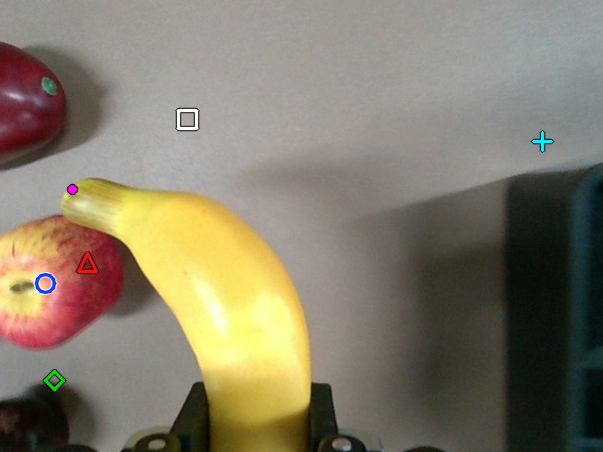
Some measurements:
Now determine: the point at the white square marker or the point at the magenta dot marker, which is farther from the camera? the point at the white square marker
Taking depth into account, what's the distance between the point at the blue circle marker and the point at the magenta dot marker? 97mm
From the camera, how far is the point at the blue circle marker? 227mm
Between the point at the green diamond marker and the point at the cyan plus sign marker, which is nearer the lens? the point at the cyan plus sign marker
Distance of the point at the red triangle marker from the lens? 239mm
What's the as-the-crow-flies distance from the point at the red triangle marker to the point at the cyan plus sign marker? 254mm
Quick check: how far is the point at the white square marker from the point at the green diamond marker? 206mm
